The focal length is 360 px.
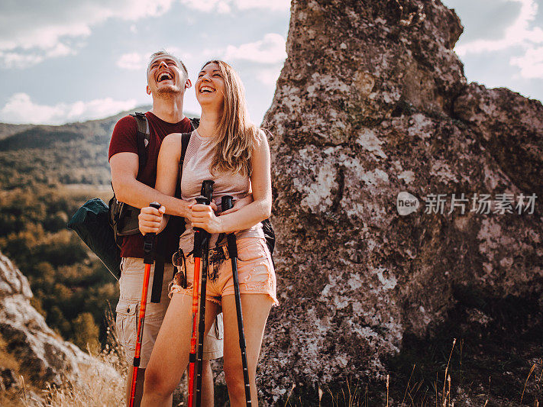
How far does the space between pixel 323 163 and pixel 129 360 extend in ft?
8.38

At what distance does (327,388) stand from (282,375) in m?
0.41

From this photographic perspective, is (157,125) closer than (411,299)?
Yes

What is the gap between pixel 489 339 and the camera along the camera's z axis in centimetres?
396

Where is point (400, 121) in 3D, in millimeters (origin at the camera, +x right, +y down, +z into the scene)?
(1470, -941, 4188)

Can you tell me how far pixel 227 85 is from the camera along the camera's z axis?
97.2 inches

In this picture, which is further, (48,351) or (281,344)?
(48,351)

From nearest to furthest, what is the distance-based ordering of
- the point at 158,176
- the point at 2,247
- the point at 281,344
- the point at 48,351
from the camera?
the point at 158,176, the point at 281,344, the point at 48,351, the point at 2,247

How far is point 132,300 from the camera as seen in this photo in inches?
105

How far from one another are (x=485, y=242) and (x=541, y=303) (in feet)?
2.98

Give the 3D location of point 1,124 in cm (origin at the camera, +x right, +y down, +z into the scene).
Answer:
(-5487, -1616, 7214)

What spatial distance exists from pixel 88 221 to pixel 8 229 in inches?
2267

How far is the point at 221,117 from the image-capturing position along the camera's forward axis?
2.54 m

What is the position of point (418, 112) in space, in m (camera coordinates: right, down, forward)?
(1.70, -1.06, 4.27)

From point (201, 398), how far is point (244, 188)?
1438 millimetres

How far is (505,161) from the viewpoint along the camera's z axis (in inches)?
183

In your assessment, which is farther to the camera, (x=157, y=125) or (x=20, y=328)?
(x=20, y=328)

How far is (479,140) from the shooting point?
4.58 m

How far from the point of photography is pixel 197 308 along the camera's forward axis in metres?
2.20

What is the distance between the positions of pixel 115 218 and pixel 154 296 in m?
0.66

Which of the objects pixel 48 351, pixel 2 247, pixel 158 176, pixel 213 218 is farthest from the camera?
pixel 2 247

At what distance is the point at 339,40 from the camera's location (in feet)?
13.9

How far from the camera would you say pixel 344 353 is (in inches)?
134
